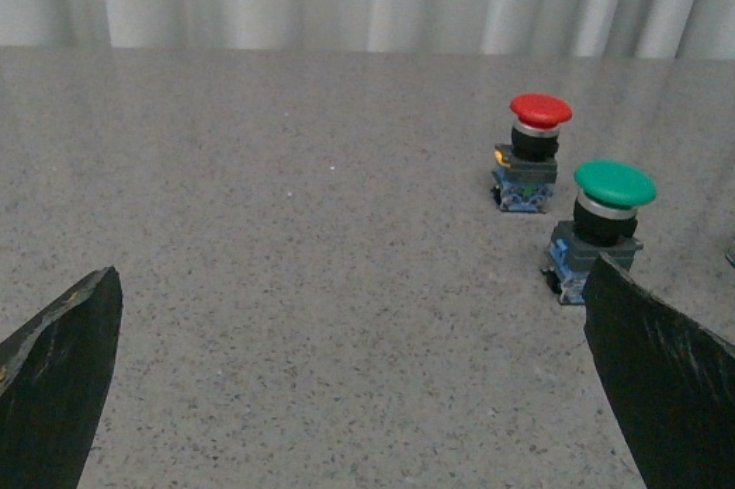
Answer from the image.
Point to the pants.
not visible
How far do the fingertips need to slide left or right to match up with the green button located at (609, 198)? (in mm)
150 millimeters to the right
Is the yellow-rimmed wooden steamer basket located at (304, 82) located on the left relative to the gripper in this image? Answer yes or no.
no yellow-rimmed wooden steamer basket visible
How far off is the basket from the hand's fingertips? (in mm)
not found
Forward distance along the tool axis, fingertips to the red button? (in mm)
244 millimeters
